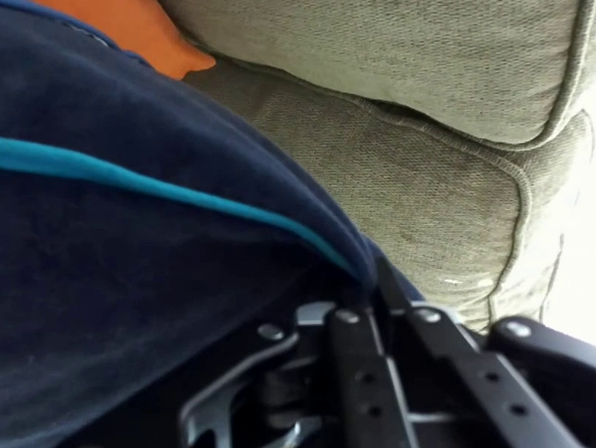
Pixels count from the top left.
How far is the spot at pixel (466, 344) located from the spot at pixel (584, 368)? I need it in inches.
0.9 in

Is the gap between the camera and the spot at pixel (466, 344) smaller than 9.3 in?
Yes.

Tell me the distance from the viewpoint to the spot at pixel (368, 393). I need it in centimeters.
About 9.4 cm from the camera.

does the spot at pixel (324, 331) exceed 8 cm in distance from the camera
Yes.

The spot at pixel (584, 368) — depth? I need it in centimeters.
I'd say 11.0 cm.

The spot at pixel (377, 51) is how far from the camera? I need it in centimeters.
That's 42.3 cm.

